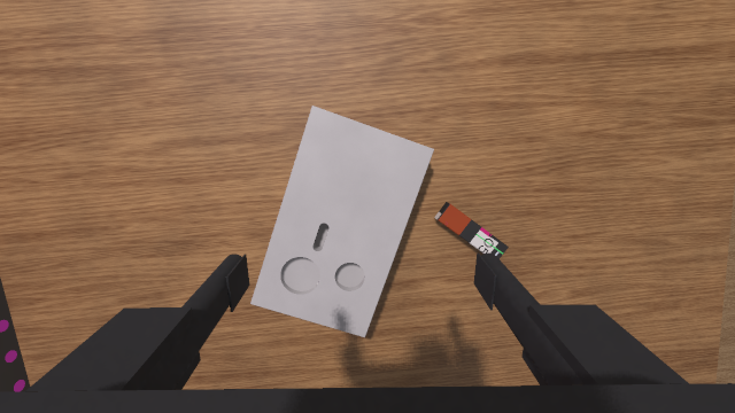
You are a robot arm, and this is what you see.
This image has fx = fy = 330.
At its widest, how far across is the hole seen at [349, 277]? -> roughly 2.7 centimeters
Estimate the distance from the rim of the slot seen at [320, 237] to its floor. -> roughly 1.5 centimeters
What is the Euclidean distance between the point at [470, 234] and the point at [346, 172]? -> roughly 13.6 centimeters
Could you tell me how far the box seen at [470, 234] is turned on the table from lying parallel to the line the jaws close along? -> roughly 36 degrees
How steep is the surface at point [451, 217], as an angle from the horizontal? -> roughly 0 degrees
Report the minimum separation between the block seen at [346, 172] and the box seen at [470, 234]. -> roughly 3.2 centimeters
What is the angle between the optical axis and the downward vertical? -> roughly 9 degrees
